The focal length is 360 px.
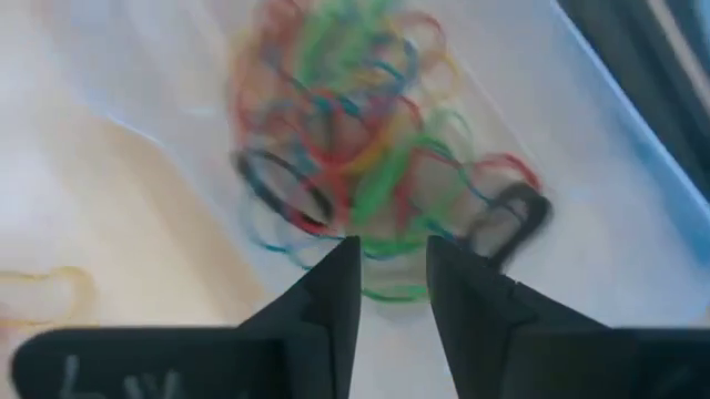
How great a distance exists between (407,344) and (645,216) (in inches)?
5.25

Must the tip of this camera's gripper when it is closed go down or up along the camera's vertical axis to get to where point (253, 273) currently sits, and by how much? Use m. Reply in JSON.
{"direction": "down", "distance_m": 0.025}

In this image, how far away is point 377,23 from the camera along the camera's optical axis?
0.580 ft

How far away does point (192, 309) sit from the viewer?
0.220 m

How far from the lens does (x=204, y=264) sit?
215 mm

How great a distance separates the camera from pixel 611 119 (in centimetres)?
16.6

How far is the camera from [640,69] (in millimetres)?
158

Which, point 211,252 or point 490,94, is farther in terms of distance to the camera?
point 211,252

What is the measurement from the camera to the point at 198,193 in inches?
8.23

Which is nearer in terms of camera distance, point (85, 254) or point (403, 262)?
point (403, 262)

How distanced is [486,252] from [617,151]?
3.01 inches

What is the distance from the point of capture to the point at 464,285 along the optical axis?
0.254 feet

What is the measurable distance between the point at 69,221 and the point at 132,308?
0.225ft

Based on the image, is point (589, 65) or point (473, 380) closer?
point (473, 380)

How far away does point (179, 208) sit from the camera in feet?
0.697

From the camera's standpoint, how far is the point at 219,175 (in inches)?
8.07

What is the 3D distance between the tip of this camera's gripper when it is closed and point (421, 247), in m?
0.084

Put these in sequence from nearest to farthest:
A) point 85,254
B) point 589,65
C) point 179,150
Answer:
point 589,65 < point 179,150 < point 85,254

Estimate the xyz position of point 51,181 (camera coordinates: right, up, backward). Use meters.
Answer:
(-0.190, 0.010, -0.225)

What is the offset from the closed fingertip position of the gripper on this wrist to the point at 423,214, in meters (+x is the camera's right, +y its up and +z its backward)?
(0.026, 0.010, -0.077)

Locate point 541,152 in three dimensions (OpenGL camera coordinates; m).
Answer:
(0.091, 0.022, -0.173)

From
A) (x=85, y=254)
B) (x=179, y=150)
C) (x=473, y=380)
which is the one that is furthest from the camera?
(x=85, y=254)

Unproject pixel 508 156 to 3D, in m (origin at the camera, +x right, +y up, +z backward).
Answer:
(0.076, 0.020, -0.176)

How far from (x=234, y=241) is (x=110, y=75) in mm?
121

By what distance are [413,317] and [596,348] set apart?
6.30 inches

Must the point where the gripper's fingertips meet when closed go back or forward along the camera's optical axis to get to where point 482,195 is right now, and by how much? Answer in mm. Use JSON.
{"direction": "forward", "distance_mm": 71}

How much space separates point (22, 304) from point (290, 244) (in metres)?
0.196
